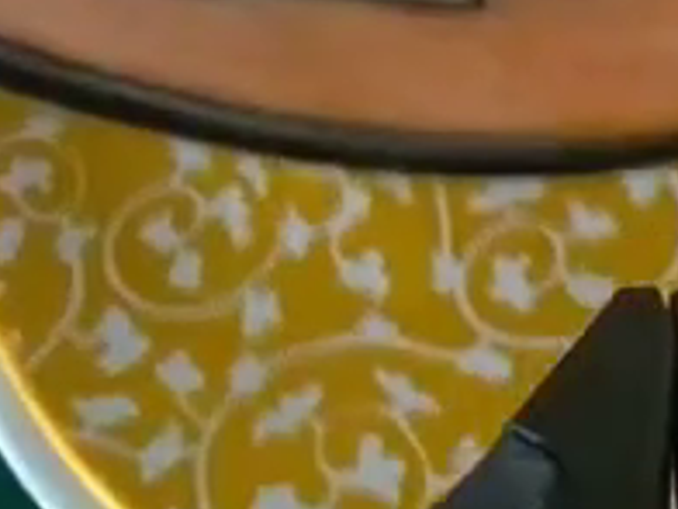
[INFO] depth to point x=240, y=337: 16.3cm
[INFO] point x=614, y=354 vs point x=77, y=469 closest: Point x=614, y=354
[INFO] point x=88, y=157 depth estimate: 17.9cm
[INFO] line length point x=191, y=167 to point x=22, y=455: 4.7cm
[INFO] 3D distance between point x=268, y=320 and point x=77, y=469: 3.0cm
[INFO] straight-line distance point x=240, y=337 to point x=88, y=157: 3.9cm
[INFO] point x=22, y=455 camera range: 15.9cm
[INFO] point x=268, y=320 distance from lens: 16.4cm
